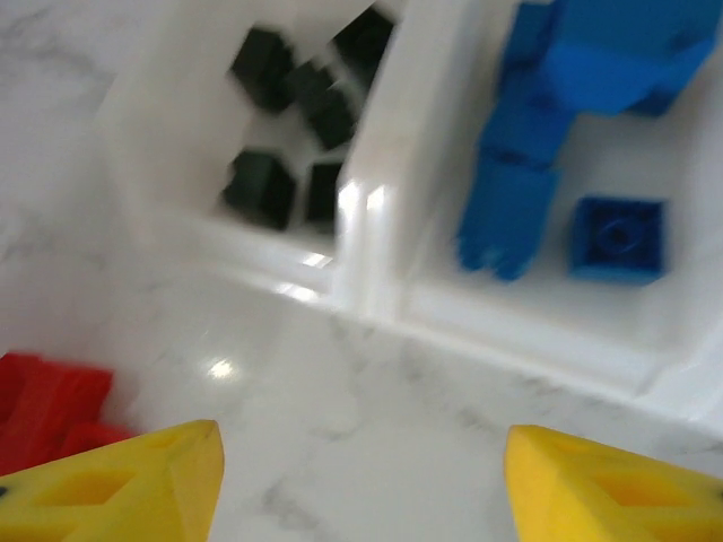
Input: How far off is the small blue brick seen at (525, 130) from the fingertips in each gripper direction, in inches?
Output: right: 2.6 / up: 1.9 / forward: 4.9
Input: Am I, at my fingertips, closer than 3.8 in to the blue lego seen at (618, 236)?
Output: no
